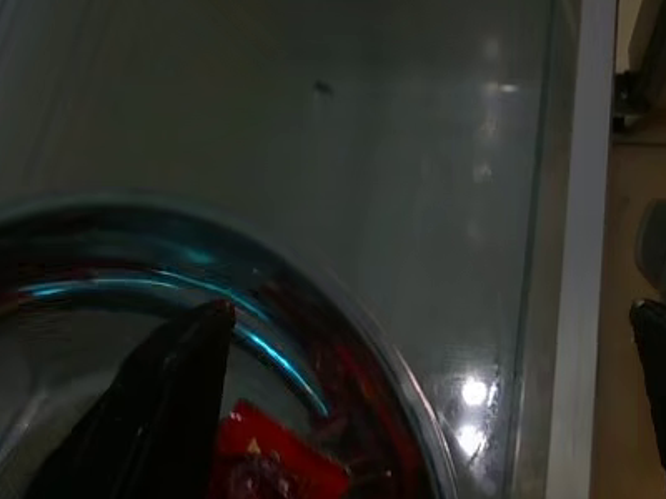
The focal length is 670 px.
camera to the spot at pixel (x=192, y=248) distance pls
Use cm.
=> 17.8 cm.
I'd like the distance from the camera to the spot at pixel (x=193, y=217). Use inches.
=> 6.8 in.
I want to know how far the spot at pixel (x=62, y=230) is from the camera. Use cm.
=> 17.6 cm.
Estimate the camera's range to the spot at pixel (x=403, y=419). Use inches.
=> 5.9 in.
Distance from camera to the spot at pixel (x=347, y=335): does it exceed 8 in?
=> No.
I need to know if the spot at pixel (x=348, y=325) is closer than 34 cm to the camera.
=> Yes.
